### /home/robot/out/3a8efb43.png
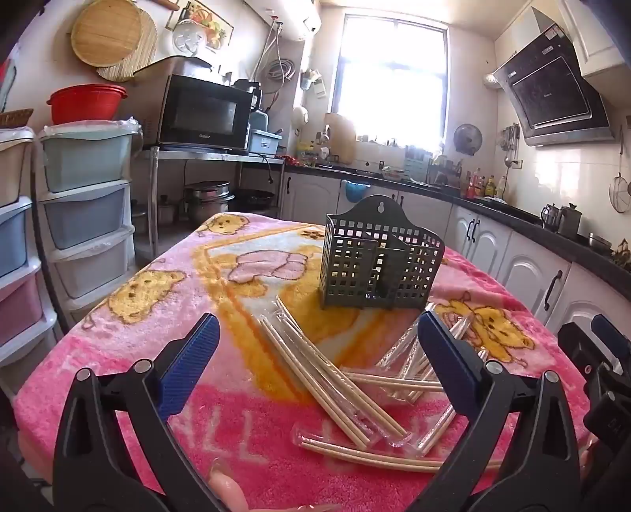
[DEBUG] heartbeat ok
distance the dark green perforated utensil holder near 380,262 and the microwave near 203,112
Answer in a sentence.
From the dark green perforated utensil holder near 380,262 to the microwave near 203,112 it is 0.83 m.
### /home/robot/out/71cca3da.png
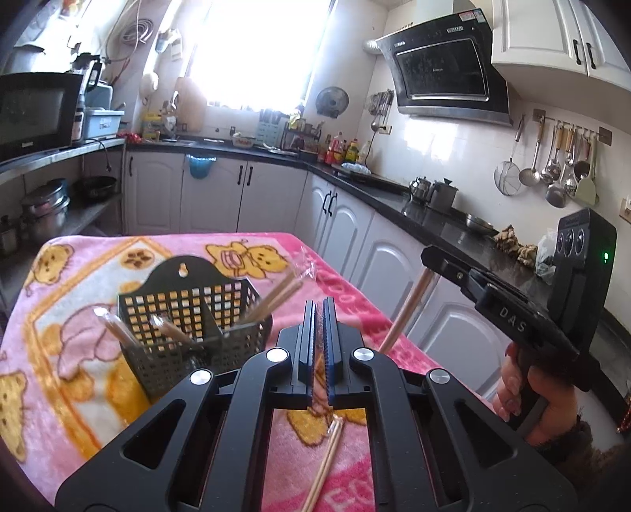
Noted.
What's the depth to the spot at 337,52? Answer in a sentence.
Looking through the camera, the spot at 337,52 is about 1.67 m away.
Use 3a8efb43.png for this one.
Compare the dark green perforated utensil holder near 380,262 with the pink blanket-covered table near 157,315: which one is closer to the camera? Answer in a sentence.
The nearer to the camera, of the dark green perforated utensil holder near 380,262 and the pink blanket-covered table near 157,315, is the pink blanket-covered table.
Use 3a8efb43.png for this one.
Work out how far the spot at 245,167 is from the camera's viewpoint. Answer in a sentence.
Measured from the camera, the spot at 245,167 is 1.79 m away.
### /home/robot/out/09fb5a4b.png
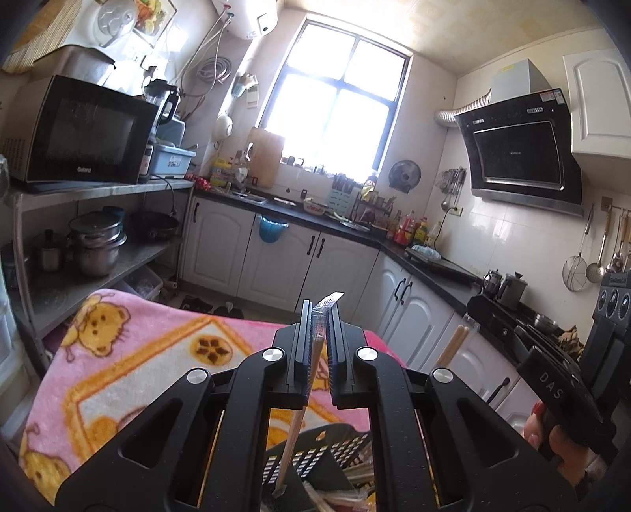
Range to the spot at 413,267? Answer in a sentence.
The spot at 413,267 is at a depth of 1.11 m.
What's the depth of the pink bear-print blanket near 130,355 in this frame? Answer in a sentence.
From the viewpoint of this photo, the pink bear-print blanket near 130,355 is 0.32 m away.
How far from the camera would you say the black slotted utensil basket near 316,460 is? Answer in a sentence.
The depth of the black slotted utensil basket near 316,460 is 0.21 m.
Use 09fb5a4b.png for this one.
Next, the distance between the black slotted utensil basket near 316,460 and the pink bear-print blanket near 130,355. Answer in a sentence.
Measured point to point, the black slotted utensil basket near 316,460 and the pink bear-print blanket near 130,355 are 0.36 m apart.
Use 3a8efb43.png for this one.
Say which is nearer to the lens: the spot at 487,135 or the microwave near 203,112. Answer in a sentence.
In the depth comparison of the spot at 487,135 and the microwave near 203,112, the closer one is the microwave near 203,112.
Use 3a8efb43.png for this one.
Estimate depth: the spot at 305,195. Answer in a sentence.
The camera sees the spot at 305,195 at a depth of 1.74 m.
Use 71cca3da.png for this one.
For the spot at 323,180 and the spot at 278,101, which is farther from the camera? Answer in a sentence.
Between the spot at 323,180 and the spot at 278,101, the greater distance from the camera belongs to the spot at 278,101.
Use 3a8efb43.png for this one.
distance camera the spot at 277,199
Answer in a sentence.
The scene depth at the spot at 277,199 is 1.76 m.
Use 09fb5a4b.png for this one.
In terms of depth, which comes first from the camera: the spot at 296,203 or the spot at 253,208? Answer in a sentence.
Looking at the spot at 296,203 and the spot at 253,208, what sits nearer the lens is the spot at 253,208.
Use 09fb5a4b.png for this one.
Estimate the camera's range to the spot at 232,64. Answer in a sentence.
Relative to the camera, the spot at 232,64 sits at a depth of 1.33 m.
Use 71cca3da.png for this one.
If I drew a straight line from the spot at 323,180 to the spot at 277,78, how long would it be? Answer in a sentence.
The straight-line distance between the spot at 323,180 and the spot at 277,78 is 1.25 m.
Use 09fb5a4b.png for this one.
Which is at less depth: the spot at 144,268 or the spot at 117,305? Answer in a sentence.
The nearer to the camera, of the spot at 144,268 and the spot at 117,305, is the spot at 117,305.
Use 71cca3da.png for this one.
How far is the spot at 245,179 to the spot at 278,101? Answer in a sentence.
Measured point to point, the spot at 245,179 and the spot at 278,101 are 0.94 m apart.
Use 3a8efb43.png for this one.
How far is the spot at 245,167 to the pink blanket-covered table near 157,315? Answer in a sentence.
From the spot at 245,167 to the pink blanket-covered table near 157,315 it is 1.74 m.
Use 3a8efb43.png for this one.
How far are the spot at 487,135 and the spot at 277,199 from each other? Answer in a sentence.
The spot at 487,135 and the spot at 277,199 are 2.03 m apart.
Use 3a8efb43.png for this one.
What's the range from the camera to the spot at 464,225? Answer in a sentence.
The depth of the spot at 464,225 is 1.27 m.
